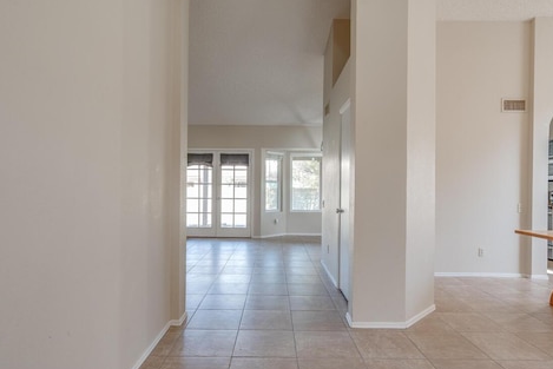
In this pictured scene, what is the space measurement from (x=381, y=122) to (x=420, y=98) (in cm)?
46

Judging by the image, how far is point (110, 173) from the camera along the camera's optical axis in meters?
1.69

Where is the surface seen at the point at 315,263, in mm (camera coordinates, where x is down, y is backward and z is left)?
(1272, -5159, -625)

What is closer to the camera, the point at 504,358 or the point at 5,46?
the point at 5,46

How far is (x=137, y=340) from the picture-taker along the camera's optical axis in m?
2.02

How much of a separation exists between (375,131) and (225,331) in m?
2.04

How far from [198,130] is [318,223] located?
3.86m

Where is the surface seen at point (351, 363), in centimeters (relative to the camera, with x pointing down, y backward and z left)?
(119, -213, -50)

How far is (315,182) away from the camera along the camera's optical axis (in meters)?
8.28

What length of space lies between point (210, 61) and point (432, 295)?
4.64 metres

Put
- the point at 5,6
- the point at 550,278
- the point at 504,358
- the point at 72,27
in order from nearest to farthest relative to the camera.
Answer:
the point at 5,6 → the point at 72,27 → the point at 504,358 → the point at 550,278

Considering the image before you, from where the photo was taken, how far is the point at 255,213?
7945mm

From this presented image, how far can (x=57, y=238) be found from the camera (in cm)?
128

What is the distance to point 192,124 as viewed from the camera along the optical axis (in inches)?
307

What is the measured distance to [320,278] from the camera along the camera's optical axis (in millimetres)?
4228

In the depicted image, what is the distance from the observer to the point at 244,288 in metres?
3.76

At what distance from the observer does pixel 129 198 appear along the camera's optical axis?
74.5 inches

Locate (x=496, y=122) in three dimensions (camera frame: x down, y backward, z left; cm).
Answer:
(-84, -434, -297)

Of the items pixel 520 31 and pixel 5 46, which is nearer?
pixel 5 46

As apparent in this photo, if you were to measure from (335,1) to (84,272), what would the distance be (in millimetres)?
3961

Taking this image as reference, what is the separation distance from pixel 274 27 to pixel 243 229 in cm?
485

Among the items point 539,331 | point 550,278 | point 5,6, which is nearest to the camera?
point 5,6

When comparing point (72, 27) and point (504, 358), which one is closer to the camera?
point (72, 27)
